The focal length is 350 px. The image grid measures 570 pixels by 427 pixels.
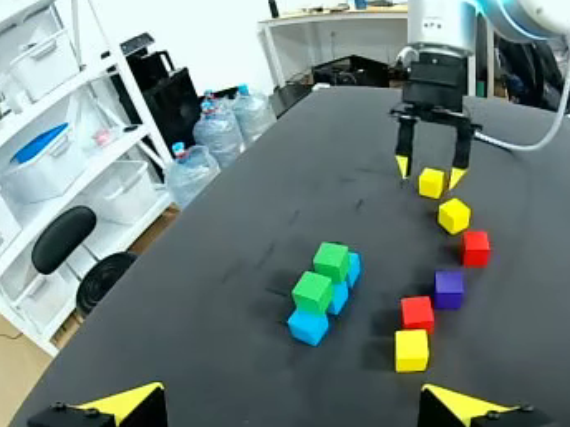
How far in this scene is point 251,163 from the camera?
0.680 metres

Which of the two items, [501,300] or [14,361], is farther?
[14,361]

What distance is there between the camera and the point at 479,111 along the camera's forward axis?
65.1cm

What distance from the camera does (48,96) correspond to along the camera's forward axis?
3.913 feet

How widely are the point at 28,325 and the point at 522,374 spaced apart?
1776mm

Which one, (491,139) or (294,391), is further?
(491,139)

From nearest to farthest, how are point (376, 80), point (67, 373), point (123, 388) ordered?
1. point (123, 388)
2. point (67, 373)
3. point (376, 80)

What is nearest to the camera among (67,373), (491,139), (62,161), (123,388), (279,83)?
(123,388)

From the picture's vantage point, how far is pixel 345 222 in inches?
19.09

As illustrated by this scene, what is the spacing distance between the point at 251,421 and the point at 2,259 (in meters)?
1.414

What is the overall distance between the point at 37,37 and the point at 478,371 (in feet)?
7.268

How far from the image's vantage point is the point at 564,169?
0.461m

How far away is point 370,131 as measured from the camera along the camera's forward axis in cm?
67.0

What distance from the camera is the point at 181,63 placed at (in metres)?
2.275

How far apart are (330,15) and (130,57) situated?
1.481 metres

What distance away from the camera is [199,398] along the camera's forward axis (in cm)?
32.8

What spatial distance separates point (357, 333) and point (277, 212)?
245mm

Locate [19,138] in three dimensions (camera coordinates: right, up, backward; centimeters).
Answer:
(-140.6, 46.0, -143.7)

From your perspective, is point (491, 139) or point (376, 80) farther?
point (376, 80)

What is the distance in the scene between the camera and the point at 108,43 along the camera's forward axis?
4.405ft

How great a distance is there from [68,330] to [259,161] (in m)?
1.446

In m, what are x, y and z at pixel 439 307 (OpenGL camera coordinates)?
(0.167, -0.097, -0.339)

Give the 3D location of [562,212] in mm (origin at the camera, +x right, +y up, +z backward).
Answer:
(405, 18, -394)
